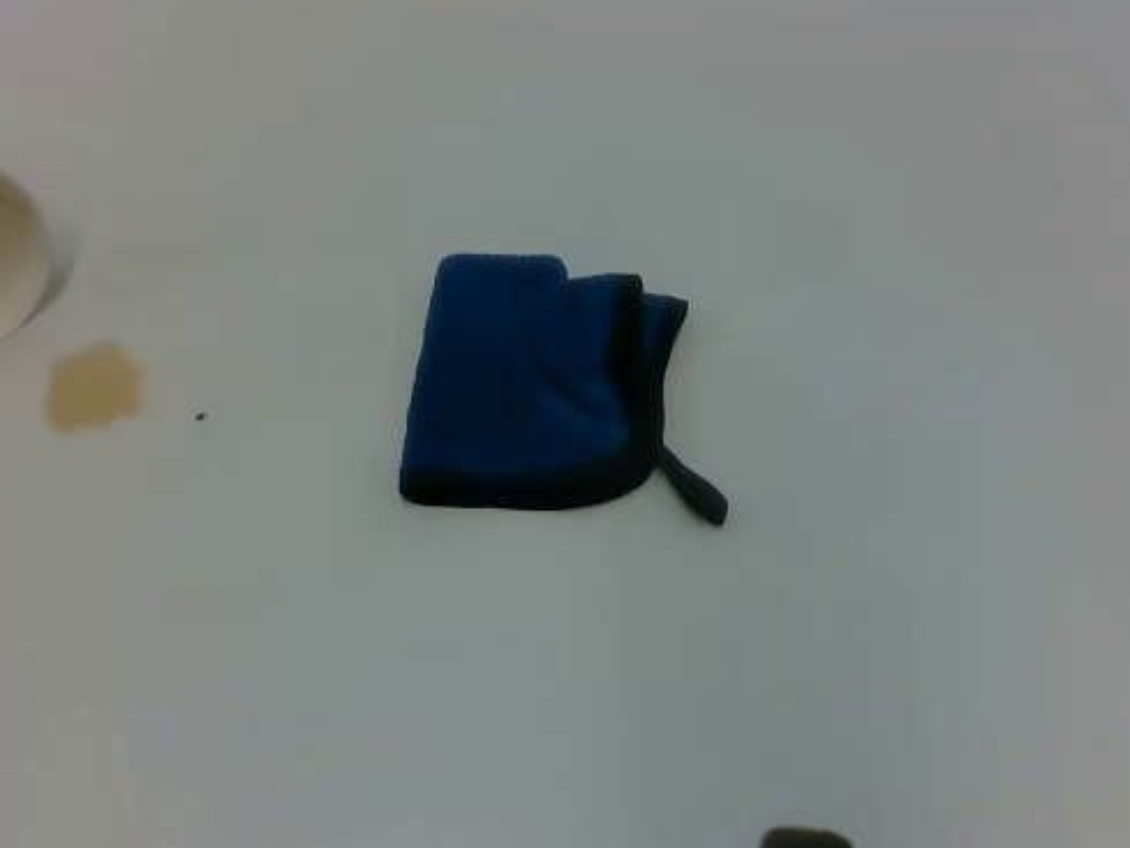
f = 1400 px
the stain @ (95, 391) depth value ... 59.9 centimetres
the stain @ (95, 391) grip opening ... 3.8 centimetres
